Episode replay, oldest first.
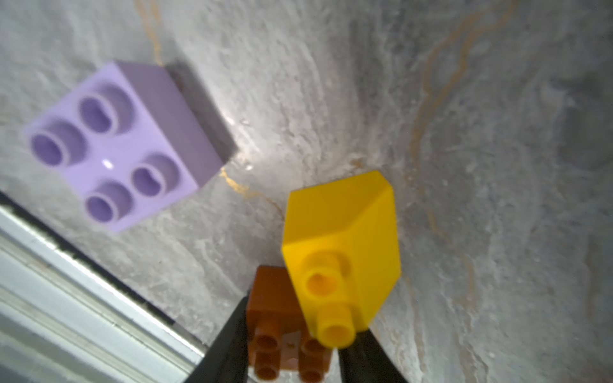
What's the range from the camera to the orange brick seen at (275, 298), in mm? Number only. 76
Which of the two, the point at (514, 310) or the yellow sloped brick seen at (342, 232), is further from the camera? point at (514, 310)
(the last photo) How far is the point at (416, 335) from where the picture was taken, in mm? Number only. 101
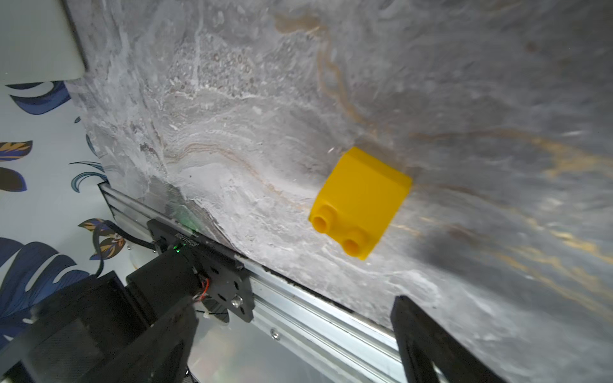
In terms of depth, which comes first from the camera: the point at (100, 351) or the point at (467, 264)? point at (467, 264)
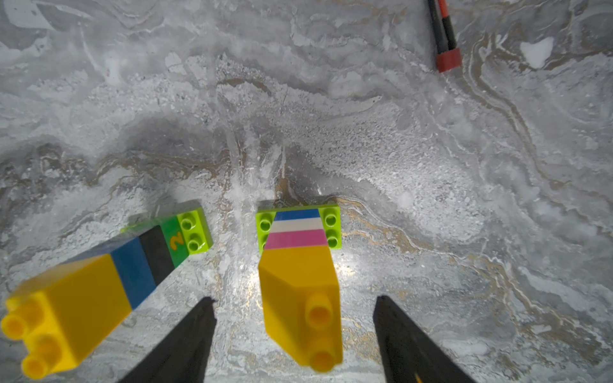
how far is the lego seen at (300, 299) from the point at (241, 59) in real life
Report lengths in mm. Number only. 151
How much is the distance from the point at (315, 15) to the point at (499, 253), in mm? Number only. 220
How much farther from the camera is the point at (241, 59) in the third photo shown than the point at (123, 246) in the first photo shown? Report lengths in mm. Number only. 67
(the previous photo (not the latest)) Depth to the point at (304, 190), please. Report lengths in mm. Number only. 137
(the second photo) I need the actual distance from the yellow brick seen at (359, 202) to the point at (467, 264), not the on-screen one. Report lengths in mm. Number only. 59
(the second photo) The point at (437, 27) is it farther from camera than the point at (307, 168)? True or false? False
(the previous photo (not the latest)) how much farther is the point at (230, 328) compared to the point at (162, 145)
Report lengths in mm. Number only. 71
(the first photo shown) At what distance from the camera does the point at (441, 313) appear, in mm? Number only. 95
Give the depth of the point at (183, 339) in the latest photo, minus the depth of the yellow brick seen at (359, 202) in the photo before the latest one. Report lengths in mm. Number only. -22
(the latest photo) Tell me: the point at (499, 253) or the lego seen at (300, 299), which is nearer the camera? lego seen at (300, 299)
